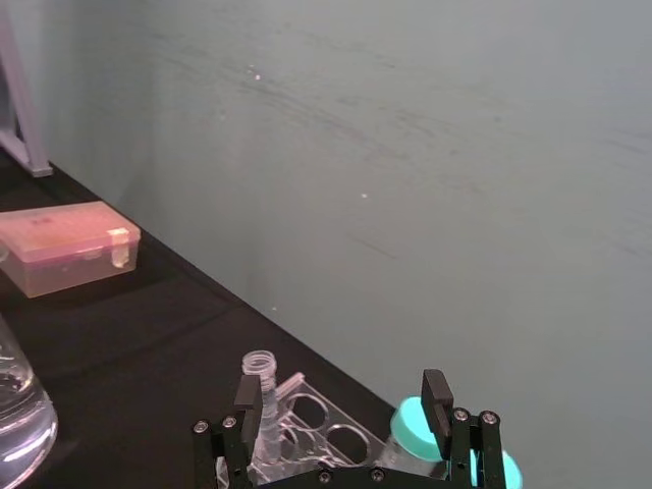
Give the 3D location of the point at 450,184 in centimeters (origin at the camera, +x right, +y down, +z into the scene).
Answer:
(20.7, -9.9, 65.9)

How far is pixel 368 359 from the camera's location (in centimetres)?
84.2

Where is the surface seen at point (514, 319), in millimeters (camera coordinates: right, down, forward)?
(311, 121, 652)

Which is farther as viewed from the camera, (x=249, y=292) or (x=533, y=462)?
(x=249, y=292)

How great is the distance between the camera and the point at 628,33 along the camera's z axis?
0.49 metres

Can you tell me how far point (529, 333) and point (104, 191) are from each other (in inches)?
47.84

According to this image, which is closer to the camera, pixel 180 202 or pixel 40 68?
pixel 180 202

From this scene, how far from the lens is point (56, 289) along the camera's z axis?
403mm

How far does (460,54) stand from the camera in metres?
0.60

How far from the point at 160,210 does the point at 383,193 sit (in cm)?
67.2

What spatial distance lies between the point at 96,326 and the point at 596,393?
0.69 m

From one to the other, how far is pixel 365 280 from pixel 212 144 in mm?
478

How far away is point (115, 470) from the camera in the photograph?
27.4 centimetres

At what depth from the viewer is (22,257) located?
367mm

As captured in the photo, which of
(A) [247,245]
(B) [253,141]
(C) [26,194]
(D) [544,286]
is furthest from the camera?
(A) [247,245]

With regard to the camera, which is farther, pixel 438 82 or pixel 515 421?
pixel 515 421

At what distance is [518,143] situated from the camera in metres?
0.59

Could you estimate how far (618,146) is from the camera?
52.3cm

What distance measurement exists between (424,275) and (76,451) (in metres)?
0.57

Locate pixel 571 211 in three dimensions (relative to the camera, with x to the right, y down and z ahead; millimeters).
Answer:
(353, -48, 570)

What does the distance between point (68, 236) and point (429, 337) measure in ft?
1.97

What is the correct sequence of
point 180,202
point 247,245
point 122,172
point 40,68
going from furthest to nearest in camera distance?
point 40,68 → point 122,172 → point 180,202 → point 247,245

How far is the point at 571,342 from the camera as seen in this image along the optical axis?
2.009 ft
